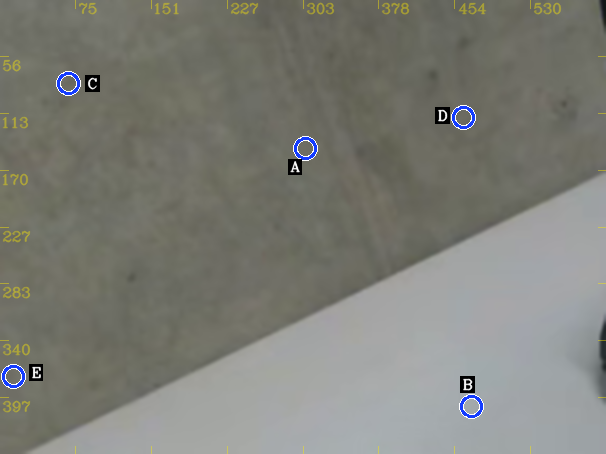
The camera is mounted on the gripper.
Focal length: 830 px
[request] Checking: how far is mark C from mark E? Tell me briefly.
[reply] That's roughly 9.6 inches.
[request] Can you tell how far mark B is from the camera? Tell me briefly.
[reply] 20.1 inches, roughly.
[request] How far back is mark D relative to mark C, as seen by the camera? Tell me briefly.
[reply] My estimate is 4.2 inches.
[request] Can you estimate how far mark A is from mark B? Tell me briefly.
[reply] 11.1 inches or so.
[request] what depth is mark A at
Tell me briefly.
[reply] I'd say 27.8 inches.
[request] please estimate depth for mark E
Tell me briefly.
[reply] About 26.4 inches from the camera.
